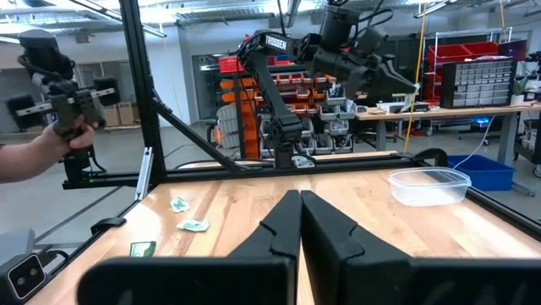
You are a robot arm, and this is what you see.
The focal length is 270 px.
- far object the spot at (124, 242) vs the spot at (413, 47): the spot at (413, 47)
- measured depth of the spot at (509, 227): 1.4 feet
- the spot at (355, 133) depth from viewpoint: 8.2 feet
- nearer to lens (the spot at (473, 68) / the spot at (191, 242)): the spot at (191, 242)
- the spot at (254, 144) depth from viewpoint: 9.2 feet
